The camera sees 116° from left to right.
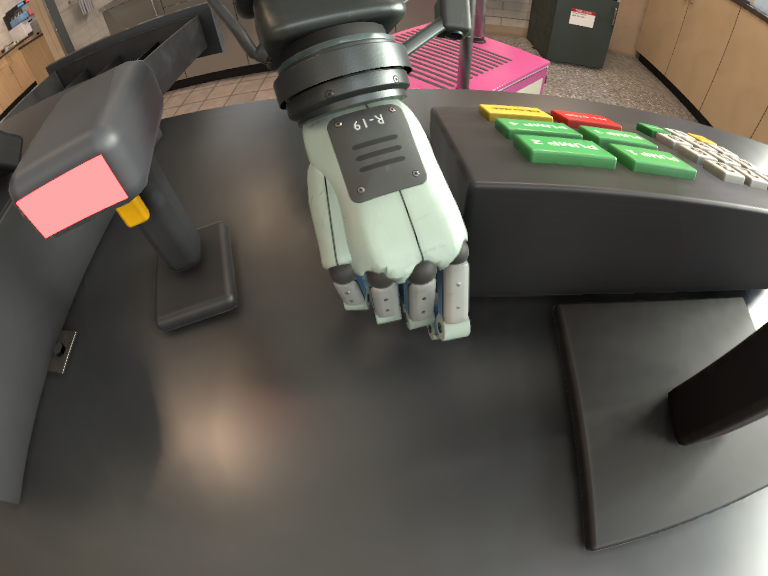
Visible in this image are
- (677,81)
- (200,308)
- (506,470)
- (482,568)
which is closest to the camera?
(482,568)

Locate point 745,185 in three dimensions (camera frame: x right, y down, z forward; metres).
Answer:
(0.283, -0.080, 0.195)

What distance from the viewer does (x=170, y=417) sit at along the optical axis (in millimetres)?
214

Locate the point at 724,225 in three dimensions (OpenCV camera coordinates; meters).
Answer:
(0.222, -0.041, 0.176)

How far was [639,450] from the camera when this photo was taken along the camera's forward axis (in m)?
0.176

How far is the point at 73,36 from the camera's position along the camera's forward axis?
2.465 metres

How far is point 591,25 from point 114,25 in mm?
3476

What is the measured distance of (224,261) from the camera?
0.263 meters

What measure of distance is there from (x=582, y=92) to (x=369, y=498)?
2.745m

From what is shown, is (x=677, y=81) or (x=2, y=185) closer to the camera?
(x=2, y=185)

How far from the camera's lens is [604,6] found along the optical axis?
1879 mm

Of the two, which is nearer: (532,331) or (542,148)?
(542,148)

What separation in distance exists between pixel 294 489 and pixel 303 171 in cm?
26.6

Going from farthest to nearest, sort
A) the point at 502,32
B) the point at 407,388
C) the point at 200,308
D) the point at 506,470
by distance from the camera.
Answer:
the point at 502,32 > the point at 200,308 > the point at 407,388 > the point at 506,470

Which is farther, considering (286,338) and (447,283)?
(286,338)

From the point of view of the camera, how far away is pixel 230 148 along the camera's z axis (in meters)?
0.368

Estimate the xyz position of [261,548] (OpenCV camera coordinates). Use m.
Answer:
(-0.068, 0.146, 0.171)

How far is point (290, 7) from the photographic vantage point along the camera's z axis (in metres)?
0.125

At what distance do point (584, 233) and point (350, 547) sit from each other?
0.216 meters

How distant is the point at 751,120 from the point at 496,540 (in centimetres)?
282.4

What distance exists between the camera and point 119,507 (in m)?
0.178

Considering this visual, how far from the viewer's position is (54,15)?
2.030 meters

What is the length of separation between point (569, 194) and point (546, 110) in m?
0.289
